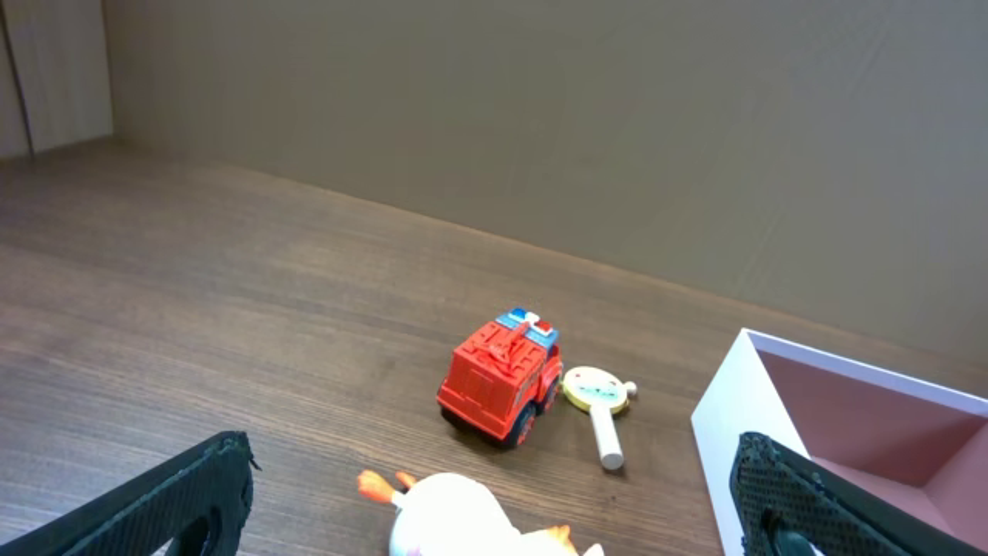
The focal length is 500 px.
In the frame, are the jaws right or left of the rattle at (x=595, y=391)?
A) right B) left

B) left

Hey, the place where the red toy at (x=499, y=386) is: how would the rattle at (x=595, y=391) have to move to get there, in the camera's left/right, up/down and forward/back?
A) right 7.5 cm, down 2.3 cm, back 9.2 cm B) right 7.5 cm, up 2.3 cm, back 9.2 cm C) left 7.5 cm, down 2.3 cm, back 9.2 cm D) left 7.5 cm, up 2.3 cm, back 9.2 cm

D) left 7.5 cm, up 2.3 cm, back 9.2 cm

